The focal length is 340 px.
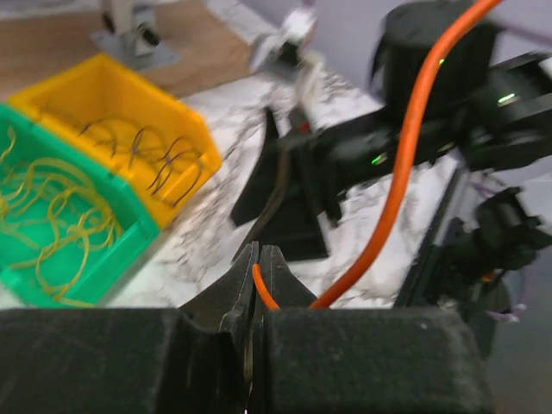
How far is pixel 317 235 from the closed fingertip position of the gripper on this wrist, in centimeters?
12.0

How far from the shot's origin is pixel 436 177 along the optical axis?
649 mm

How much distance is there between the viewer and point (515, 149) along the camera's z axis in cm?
24.6

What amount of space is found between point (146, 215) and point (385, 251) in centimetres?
33.1

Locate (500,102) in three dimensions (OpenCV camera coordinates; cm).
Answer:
(15.7, -7.7, 23.6)

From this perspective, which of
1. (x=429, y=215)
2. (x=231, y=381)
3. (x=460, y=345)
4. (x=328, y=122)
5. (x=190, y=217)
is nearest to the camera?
(x=460, y=345)

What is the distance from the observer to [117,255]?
310 millimetres

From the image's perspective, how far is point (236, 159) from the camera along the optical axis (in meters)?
0.491

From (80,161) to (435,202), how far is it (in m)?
0.548

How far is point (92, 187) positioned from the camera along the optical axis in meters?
0.325

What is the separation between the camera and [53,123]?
0.314m

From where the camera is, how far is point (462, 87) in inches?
9.05

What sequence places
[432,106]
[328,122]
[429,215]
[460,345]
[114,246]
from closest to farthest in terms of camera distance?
[460,345] → [432,106] → [114,246] → [429,215] → [328,122]

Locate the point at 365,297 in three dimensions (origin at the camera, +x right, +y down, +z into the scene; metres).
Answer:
(0.112, 0.110, 0.433)

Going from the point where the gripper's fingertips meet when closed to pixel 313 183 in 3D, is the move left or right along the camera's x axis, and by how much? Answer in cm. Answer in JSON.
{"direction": "right", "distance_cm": 3.1}

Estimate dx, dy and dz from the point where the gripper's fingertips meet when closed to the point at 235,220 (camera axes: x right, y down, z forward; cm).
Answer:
(-3.8, -0.9, 19.9)

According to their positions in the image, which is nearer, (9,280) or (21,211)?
(9,280)

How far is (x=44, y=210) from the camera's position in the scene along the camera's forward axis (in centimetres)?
34.4

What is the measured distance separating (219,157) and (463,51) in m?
0.280

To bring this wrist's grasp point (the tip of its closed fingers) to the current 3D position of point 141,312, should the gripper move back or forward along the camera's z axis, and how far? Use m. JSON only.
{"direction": "back", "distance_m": 0.115}

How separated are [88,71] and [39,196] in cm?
14.5

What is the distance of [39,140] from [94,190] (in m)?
0.064

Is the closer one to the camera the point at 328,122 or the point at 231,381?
the point at 231,381

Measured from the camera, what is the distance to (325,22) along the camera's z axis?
72.9 cm

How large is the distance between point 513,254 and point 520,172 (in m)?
0.354

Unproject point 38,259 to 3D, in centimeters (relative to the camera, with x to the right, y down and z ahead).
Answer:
(-22.7, 4.5, 31.6)

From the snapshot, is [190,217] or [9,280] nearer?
[9,280]
